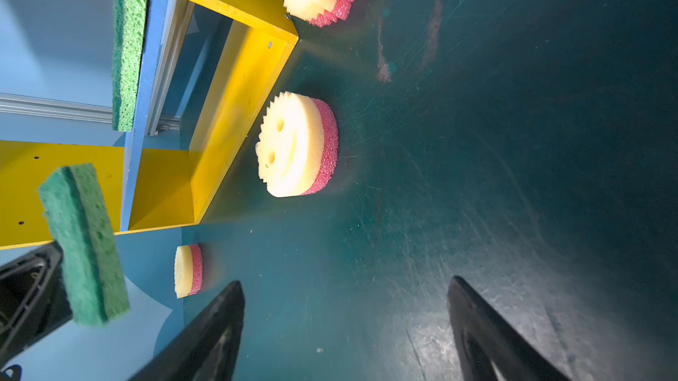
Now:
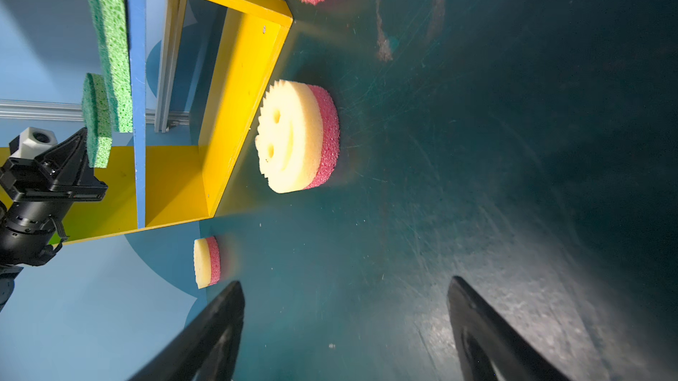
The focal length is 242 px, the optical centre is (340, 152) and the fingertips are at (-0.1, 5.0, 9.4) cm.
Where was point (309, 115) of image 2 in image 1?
[312, 126]
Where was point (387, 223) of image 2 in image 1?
[380, 227]
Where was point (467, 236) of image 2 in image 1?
[452, 238]
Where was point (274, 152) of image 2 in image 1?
[275, 158]
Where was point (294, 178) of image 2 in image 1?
[294, 183]
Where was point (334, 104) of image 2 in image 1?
[334, 117]
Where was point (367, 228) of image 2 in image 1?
[361, 233]
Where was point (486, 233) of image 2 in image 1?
[467, 235]
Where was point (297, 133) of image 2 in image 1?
[301, 141]
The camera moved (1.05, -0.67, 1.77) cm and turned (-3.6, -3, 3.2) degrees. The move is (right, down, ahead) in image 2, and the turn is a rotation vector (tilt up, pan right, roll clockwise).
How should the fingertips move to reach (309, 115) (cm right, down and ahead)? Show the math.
Same point in image 1: (312, 126)
Lens distortion: small
Without the rotation = (312, 126) rotated by (3.6, 3, -3.2) degrees = (323, 112)
Parallax in x = 323 - 309 = 14 px
Pixels from centre = 323 - 340 = -17 px
Depth = (focal length * move right - pixels from centre * move ahead) / parallax = (242 * 1.05 - (-17) * 1.77) / 14 = (254.1 - (-30.09)) / 14 = 284.19 / 14 = 20.3 cm
Right of the camera ≈ -2.6 cm
Down from the camera ≈ -2.9 cm
From the fingertips = (right, down, depth) - fingertips = (-2.6, -2.9, 20.3) - (-0.1, 5.0, 9.4) = (-2.5, -7.9, 10.9) cm
Between the fingers? no
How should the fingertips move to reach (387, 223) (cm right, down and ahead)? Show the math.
Same point in image 1: (380, 227)
Lens distortion: small
Without the rotation = (380, 227) rotated by (3.6, 3, -3.2) degrees = (396, 209)
Parallax in y = 209 - 223 = -14 px
Pixels from centre = 209 - 152 = 57 px
Depth = (focal length * move down - pixels from centre * move ahead) / parallax = (242 * (-0.67) - 57 * 1.77) / (-14) = (-162.14 - 100.89) / (-14) = -263.03 / (-14) = 18.8 cm
Right of the camera ≈ 3.7 cm
Down from the camera ≈ 5.1 cm
From the fingertips = (right, down, depth) - fingertips = (3.7, 5.1, 18.8) - (-0.1, 5.0, 9.4) = (3.8, 0.1, 9.4) cm
Between the fingers? no
